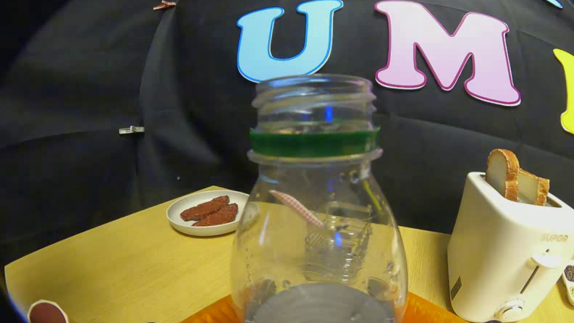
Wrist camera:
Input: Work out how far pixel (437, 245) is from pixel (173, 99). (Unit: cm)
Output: 103.4 cm.
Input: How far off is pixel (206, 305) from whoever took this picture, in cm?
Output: 23.2 cm.
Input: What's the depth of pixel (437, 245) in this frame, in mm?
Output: 339 mm.
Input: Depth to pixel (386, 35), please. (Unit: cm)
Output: 45.3 cm.
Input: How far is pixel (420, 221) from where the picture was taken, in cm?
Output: 47.3 cm.
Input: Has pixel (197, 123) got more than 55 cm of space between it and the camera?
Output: Yes.
